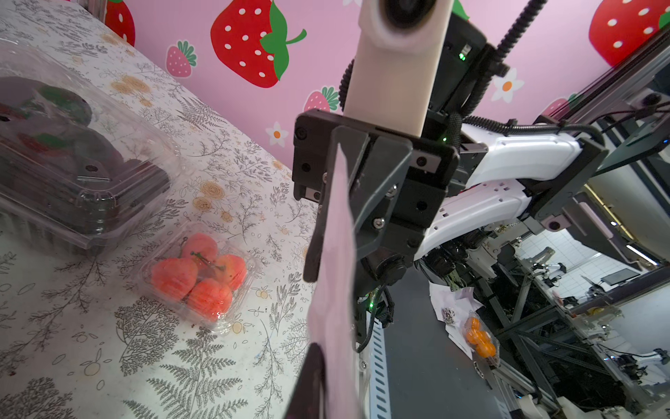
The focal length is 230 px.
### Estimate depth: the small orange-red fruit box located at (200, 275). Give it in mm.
In camera coordinates, the small orange-red fruit box located at (200, 275) has a depth of 240 millimeters.

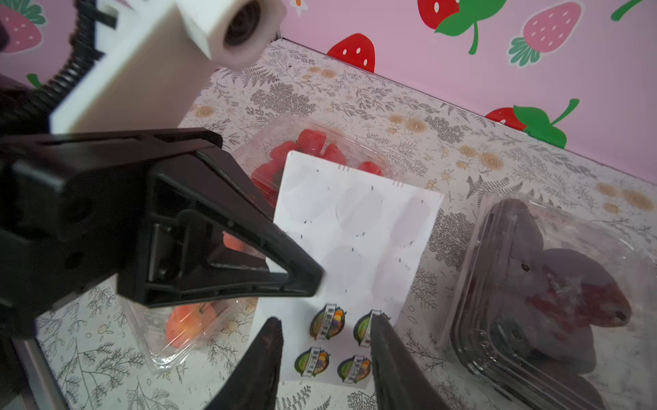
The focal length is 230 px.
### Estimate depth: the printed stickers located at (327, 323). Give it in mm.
In camera coordinates, the printed stickers located at (327, 323) has a depth of 117 millimeters.

